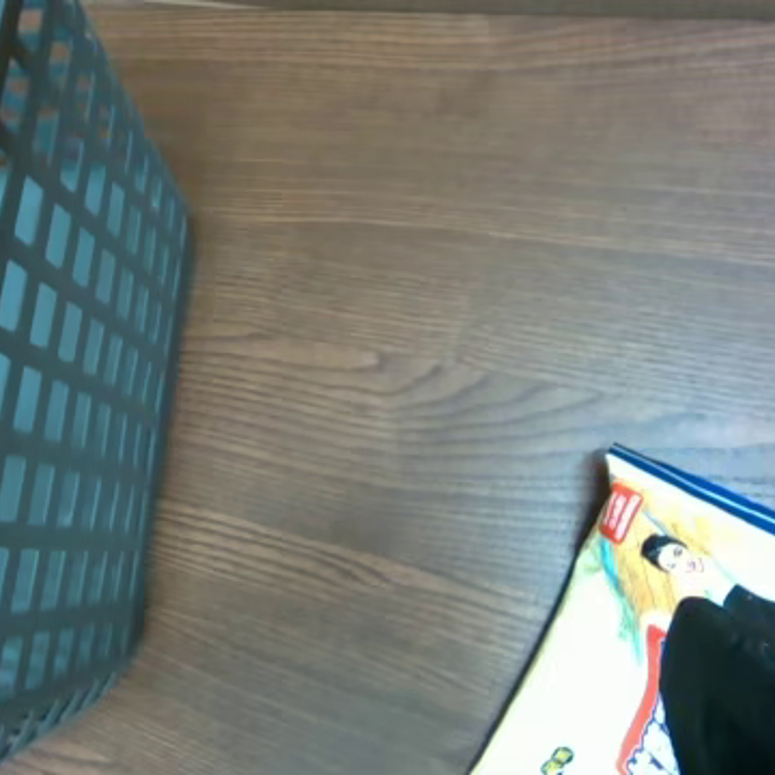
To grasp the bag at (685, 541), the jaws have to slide right.
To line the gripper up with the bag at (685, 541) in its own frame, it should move 189 millimeters right and 136 millimeters down.
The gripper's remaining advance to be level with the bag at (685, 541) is 192 millimeters.
